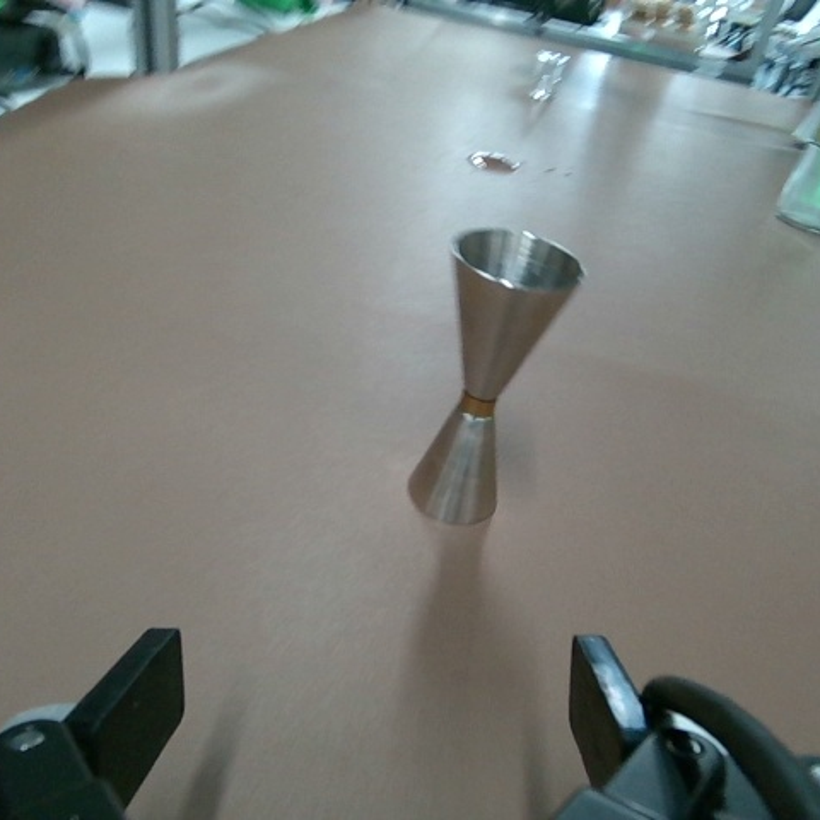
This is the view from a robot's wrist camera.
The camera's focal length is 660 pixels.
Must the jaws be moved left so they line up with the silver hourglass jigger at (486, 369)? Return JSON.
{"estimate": false}
